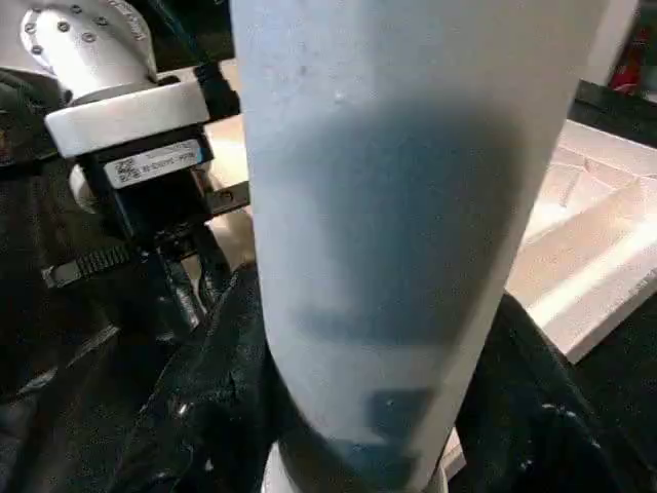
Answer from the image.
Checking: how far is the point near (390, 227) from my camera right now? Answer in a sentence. I'd say 4.9 cm.
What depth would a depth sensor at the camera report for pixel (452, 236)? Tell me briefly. Roughly 5.0 cm from the viewpoint.
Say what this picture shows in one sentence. It shows a close-up of a big whitish, tapering object in front of a robot gripper, with black crumpled material and a pale angular structure around it.
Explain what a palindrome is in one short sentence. A palindrome is a word or phrase that reads the same forwards and backwards.
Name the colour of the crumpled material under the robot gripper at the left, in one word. Black
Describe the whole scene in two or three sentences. A large, pale, rounded object with dark shadows across it fills the middle of the view, narrowing towards the bottom. At the upper left is a silver and black robot gripper with a white label, above shiny black crumpled material. A pale, angular surface or tray-like object is visible on the right.
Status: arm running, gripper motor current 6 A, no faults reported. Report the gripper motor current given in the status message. 6 A
